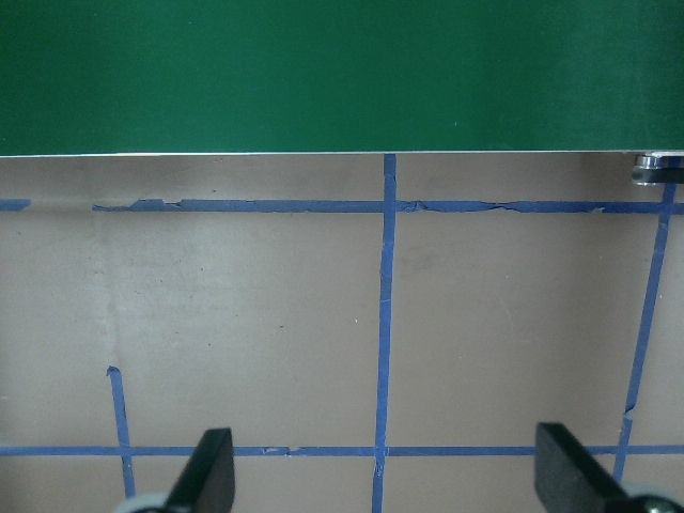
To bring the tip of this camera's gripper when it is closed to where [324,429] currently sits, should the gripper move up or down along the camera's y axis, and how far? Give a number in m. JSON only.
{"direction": "down", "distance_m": 0.108}

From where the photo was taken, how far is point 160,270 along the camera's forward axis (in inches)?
16.94

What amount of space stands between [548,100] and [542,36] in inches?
1.61

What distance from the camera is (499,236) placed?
1.399 feet

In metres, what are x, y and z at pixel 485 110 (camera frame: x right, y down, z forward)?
(0.092, -0.095, 0.331)

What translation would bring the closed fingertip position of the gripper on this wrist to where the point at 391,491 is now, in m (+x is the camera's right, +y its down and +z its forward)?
(0.032, 0.176, 0.330)

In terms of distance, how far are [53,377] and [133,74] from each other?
297 mm

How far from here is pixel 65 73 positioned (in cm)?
32.6

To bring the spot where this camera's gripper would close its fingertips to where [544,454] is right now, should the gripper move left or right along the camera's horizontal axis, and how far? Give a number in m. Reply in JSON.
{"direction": "right", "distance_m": 0.044}

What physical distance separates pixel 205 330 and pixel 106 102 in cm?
20.9

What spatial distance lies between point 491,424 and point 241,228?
0.980 feet

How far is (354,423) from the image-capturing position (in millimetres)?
471

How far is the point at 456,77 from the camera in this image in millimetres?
326

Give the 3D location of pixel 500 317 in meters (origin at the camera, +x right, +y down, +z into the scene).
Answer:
(0.137, 0.058, 0.445)

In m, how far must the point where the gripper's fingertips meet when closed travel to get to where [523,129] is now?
0.25

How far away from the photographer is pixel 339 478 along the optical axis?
486mm

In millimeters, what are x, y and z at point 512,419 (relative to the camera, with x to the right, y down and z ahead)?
(157, 159, 472)

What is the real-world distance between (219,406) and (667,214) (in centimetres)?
43.5

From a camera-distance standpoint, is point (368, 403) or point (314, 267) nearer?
point (314, 267)

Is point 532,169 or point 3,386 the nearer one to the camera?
point 532,169

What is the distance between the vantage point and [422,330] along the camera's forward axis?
17.63 inches

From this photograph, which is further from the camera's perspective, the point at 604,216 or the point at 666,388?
the point at 666,388

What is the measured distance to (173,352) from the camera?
17.70 inches

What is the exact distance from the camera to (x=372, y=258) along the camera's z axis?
43.0 cm

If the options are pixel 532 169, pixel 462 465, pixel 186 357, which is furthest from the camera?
pixel 462 465

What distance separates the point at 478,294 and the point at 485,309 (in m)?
0.02

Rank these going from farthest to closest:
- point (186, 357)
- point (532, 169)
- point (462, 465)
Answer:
1. point (462, 465)
2. point (186, 357)
3. point (532, 169)
